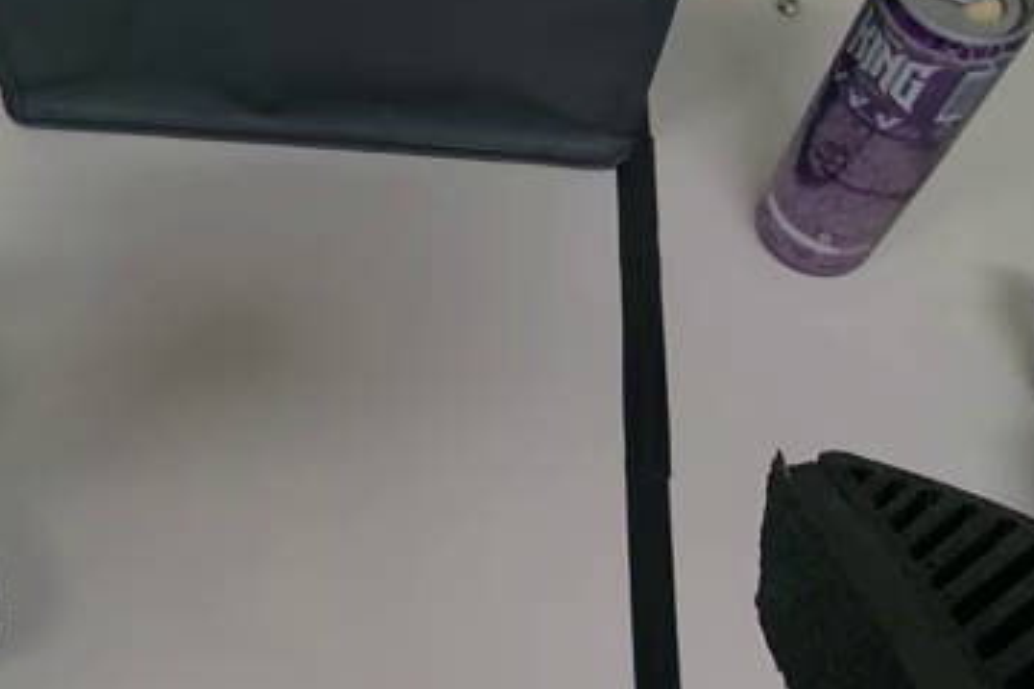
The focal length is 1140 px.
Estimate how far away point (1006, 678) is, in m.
0.080
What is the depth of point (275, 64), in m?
0.493
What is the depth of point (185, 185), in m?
0.520
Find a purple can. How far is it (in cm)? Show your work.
Position in the image: (951, 12)
Edges: (834, 64), (951, 142)
Size in the image = √((951 - 834)² + (142 - 64)²) = 141 px
Real size ≈ 5.4 cm
Distance from the camera = focal length · real size / size in the image = 1140 · 5.4 / 141 = 43.7 cm
